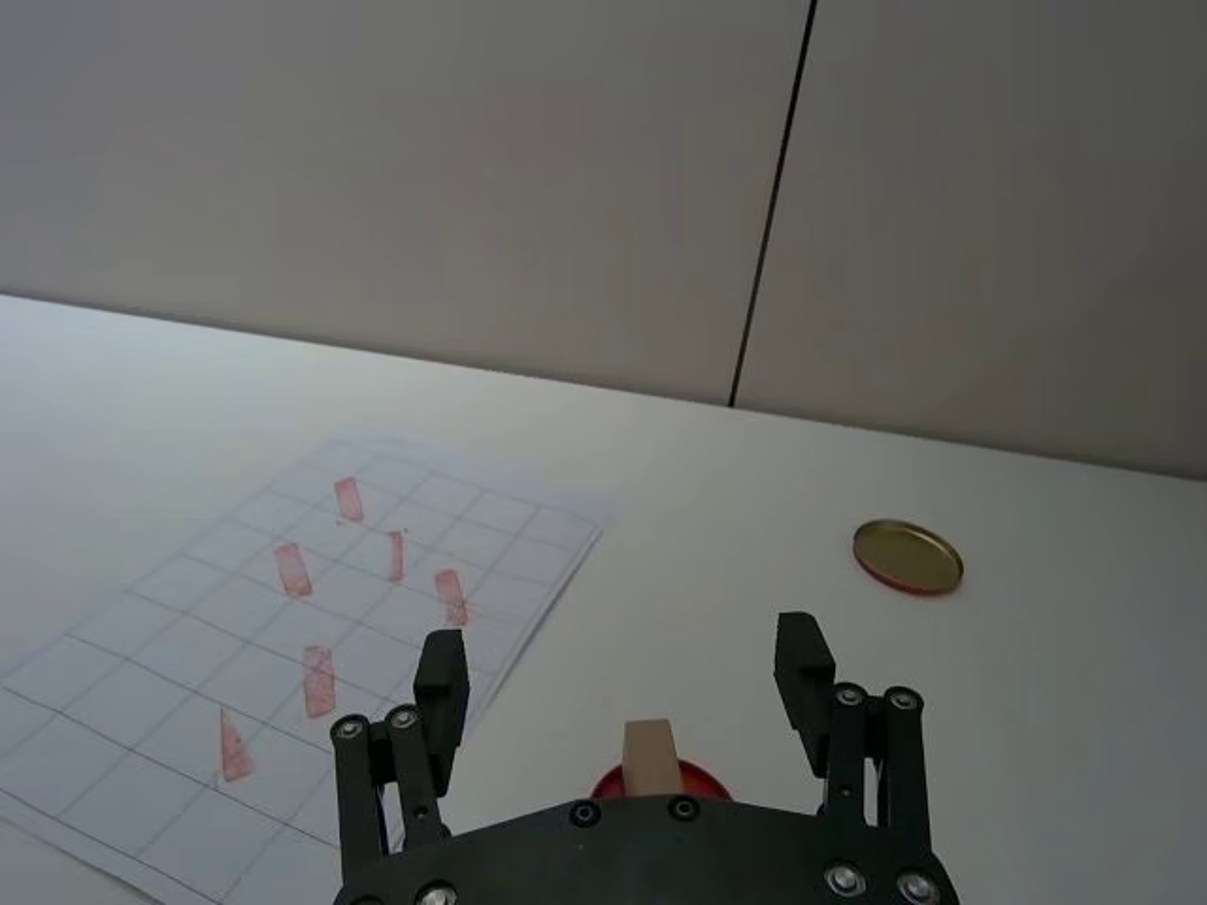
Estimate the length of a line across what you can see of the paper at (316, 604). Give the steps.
Real size ≈ 28.2 cm
Endpoints: (102, 869), (440, 453)
Apparent size = √((440 − 102)² + (869 − 453)²) = 536 px
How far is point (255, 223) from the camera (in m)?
0.572
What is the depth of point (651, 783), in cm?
27.5
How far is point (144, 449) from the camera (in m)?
0.472
